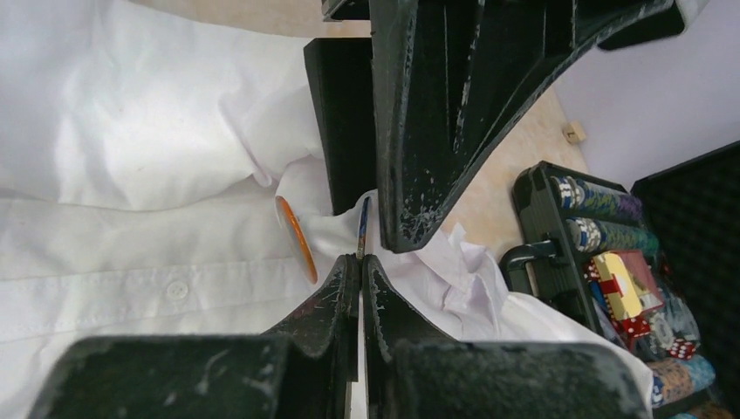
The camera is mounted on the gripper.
closest between pixel (516,225) and pixel (425,72):
pixel (425,72)
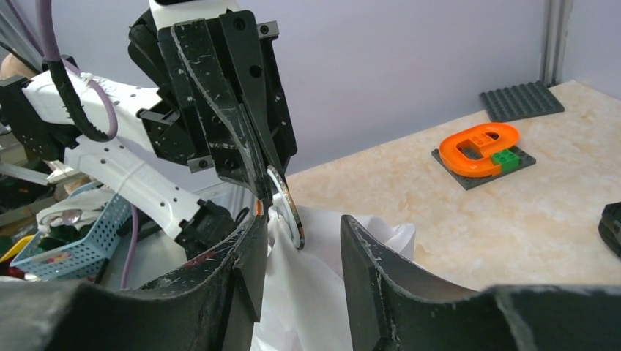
closest between pixel (251,63) and pixel (151,83):
pixel (251,63)
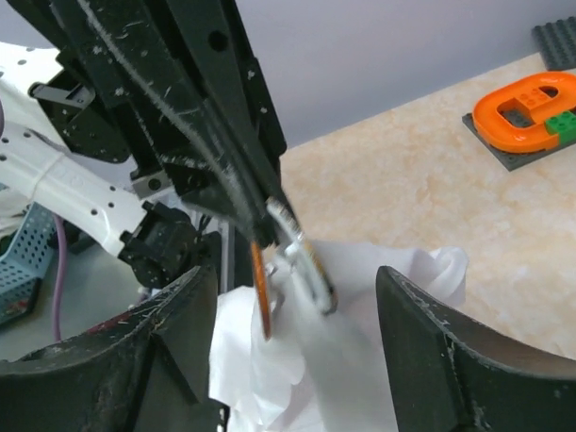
closest between pixel (269,150) and pixel (304,344):
pixel (304,344)
